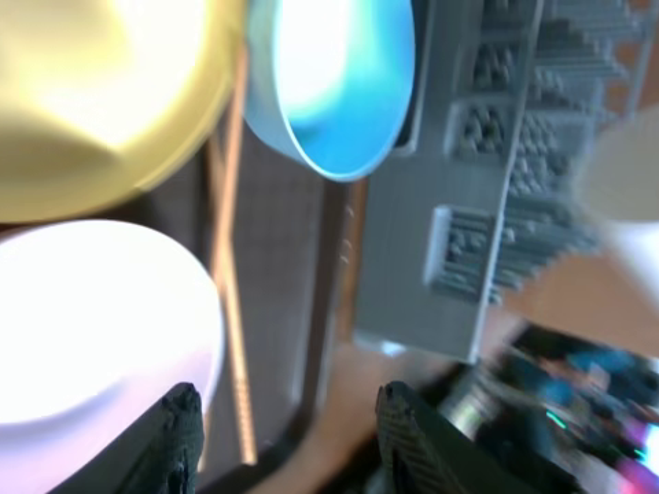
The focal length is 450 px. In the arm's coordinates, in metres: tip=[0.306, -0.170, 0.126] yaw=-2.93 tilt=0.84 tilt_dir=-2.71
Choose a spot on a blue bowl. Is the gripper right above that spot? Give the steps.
Blue bowl: pixel (330, 45)
Where the gripper would land: (53, 270)
Offset right in the image ~ 0.173 m
Offset up in the image ~ 0.099 m
Image right, in the arm's axes = (cos(yaw), sin(yaw)) = (cos(-2.93), sin(-2.93)) = (-0.978, -0.210)
Image up, in the arm's axes = (-sin(yaw), cos(yaw)) = (0.210, -0.978)
Move = offset right * image right + offset up * image up = 0.173 * (-0.978, -0.210) + 0.099 * (0.210, -0.978) = (-0.148, -0.133) m
Goal = tip + move = (0.306, -0.170) + (-0.148, -0.133) = (0.158, -0.303) m
Distance to move = sqrt((-0.148)**2 + (-0.133)**2) = 0.199 m
Lined up (within 0.02 m)? 0.199 >= 0.02, so no
